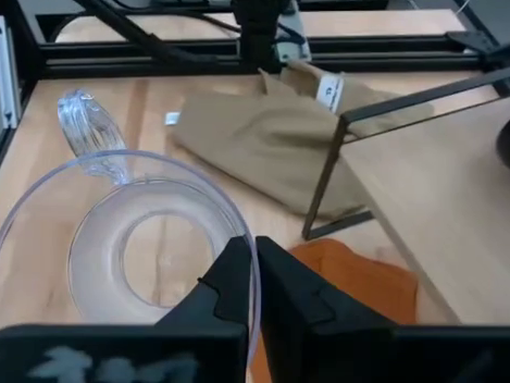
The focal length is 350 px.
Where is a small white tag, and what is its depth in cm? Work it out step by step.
Pixel: (328, 95)
Opposite edges: (326, 104), (334, 75)
Size in the image = √((334 - 326)² + (104 - 75)²) = 30 px
Actual size ≈ 4.1 cm
Distance from the camera = focal length · actual size / size in the image = 350 · 4.1 / 30 = 47.8 cm
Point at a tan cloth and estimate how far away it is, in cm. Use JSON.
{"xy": [261, 135], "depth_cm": 47.5}
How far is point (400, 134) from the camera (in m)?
0.291
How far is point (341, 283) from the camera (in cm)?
35.7
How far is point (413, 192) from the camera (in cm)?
25.8
